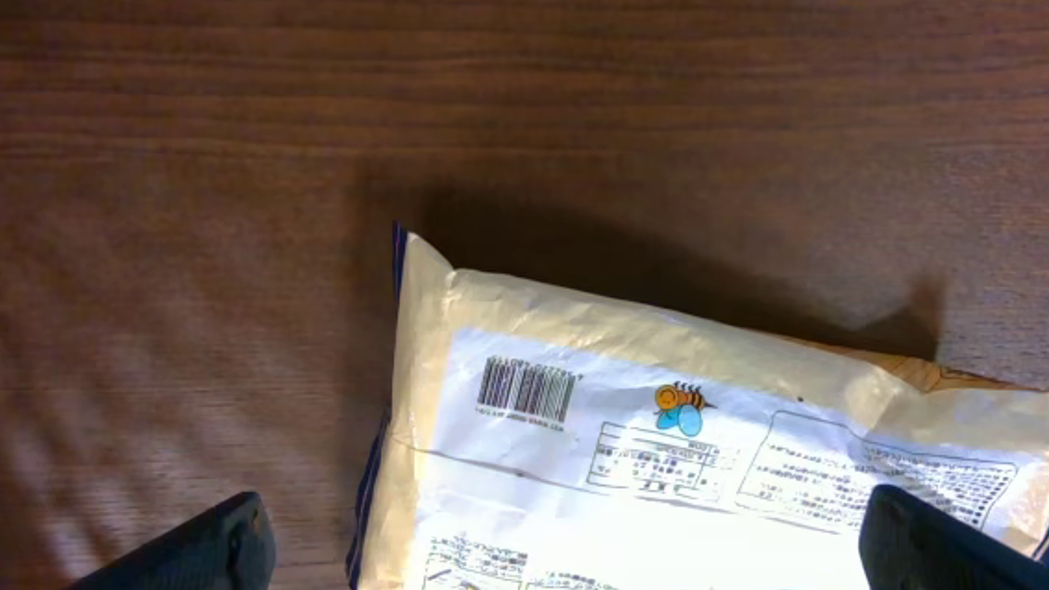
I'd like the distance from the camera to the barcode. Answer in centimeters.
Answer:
16.4
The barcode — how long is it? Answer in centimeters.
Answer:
2.4
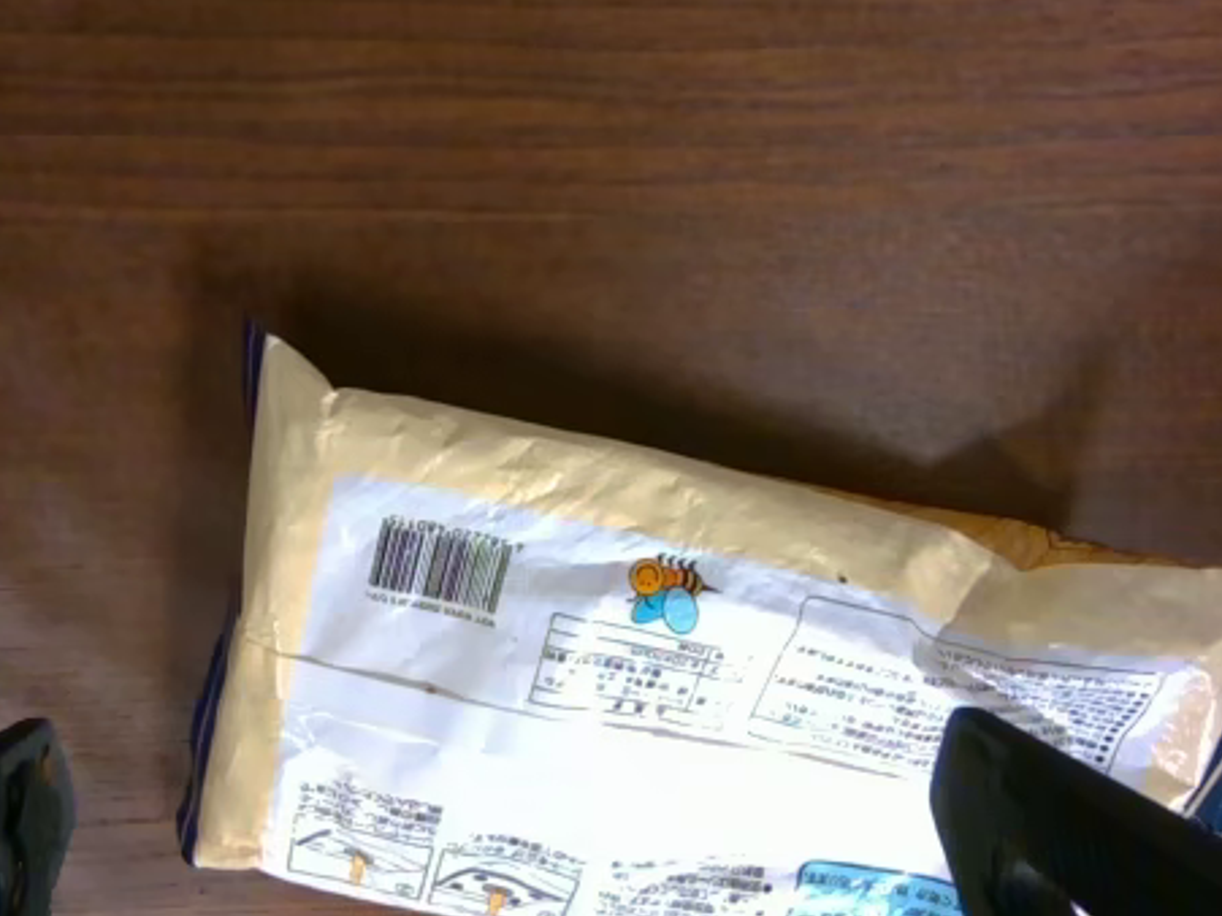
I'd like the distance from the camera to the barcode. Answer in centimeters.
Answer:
16.7
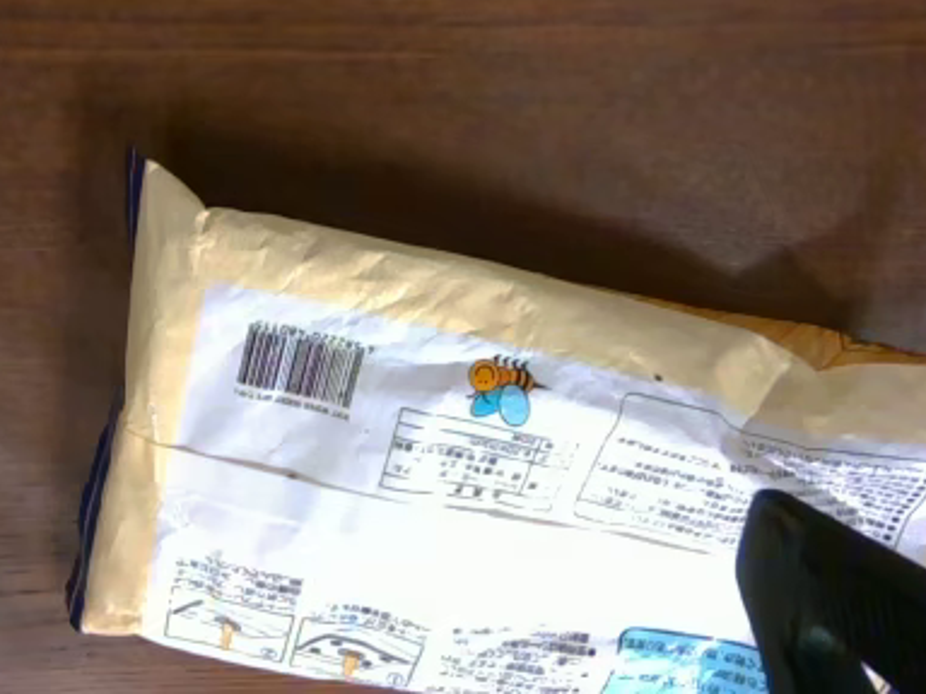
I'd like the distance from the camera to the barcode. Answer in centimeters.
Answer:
16.7
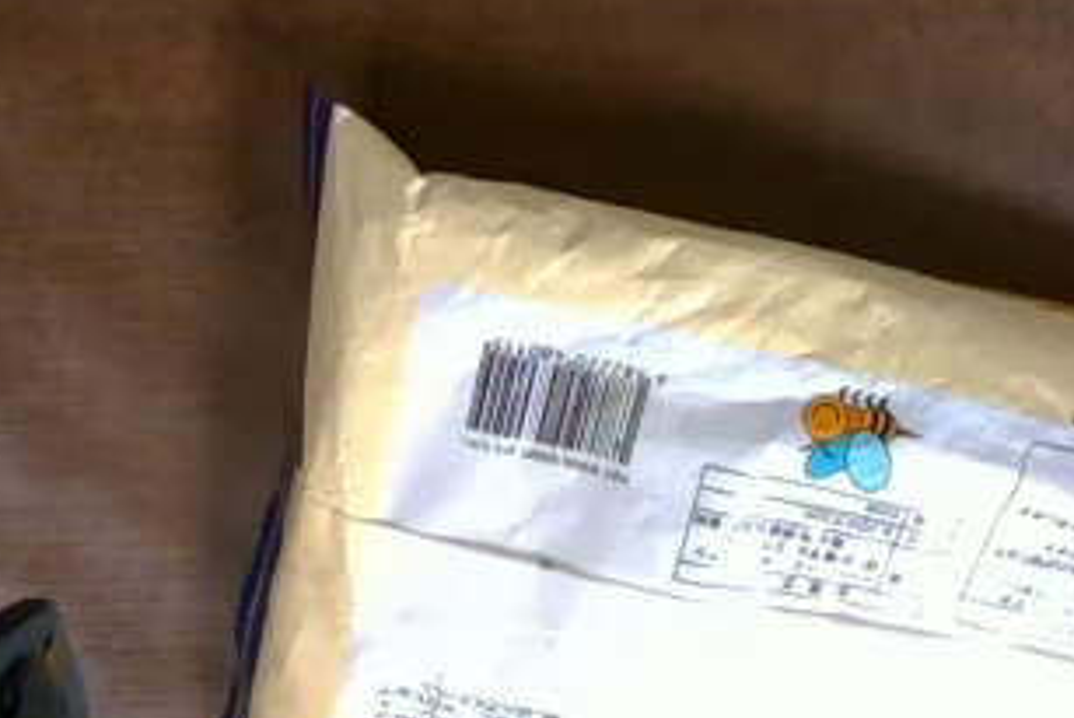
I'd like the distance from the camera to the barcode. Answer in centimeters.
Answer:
16.6
